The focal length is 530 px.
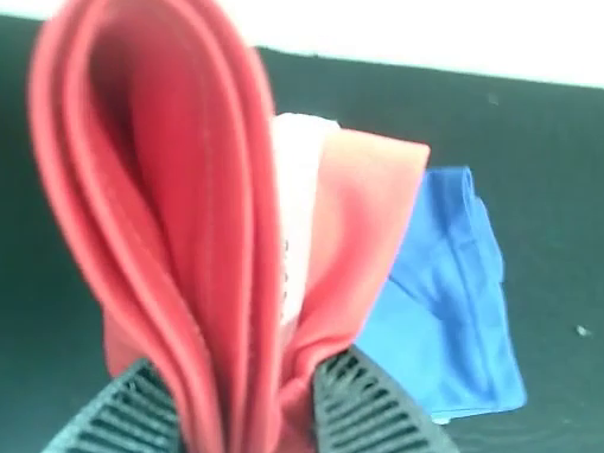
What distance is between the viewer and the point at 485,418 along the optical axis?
13.93 inches

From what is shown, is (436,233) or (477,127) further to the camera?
(477,127)

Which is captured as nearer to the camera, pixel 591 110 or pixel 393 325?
pixel 393 325

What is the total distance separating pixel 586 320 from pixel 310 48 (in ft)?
1.005

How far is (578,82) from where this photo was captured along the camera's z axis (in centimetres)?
49.6

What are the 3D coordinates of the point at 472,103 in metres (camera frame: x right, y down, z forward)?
(0.145, -0.104, 0.463)

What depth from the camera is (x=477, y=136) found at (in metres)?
0.449

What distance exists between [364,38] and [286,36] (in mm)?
65

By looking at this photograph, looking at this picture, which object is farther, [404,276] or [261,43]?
[261,43]

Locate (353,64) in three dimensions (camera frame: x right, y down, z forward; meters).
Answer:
(0.043, -0.137, 0.459)

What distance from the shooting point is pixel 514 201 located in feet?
1.411

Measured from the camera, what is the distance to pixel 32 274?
1.106 feet

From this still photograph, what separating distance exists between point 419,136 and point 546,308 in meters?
0.163

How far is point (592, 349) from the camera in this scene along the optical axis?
39.0 cm

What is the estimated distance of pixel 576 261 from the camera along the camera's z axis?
1.371 ft

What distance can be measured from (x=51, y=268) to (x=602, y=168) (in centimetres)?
43.7

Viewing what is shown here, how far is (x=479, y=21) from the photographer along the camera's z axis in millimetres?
434

